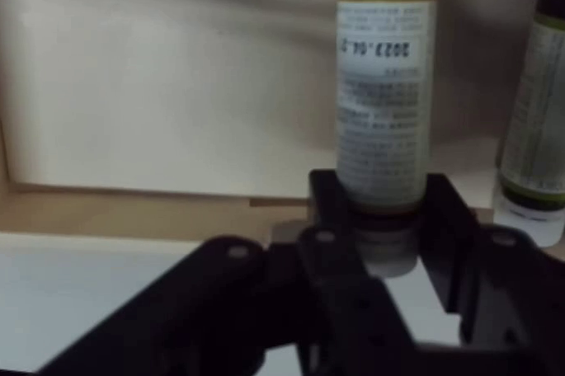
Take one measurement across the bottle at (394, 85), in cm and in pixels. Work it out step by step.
Real size ≈ 2.3 cm
Edge pixels: (337, 81), (431, 88)
Size in pixels = √((431 − 337)² + (88 − 81)²) = 94 px
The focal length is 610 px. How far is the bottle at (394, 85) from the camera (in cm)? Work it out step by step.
Distance from the camera = focal length × real size ÷ size in pixels = 610 × 2.3 ÷ 94 = 14.9 cm
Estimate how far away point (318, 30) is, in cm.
18.3
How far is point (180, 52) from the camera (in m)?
0.185
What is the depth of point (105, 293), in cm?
22.9
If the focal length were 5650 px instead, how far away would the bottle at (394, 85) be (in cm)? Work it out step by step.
Distance from the camera = focal length × real size ÷ size in pixels = 5650 × 2.3 ÷ 94 = 138.2 cm
